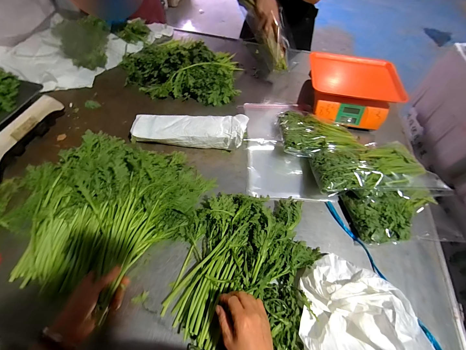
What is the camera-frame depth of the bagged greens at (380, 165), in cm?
58.0
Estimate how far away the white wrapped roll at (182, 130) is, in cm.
64.0
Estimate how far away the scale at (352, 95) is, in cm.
74.9
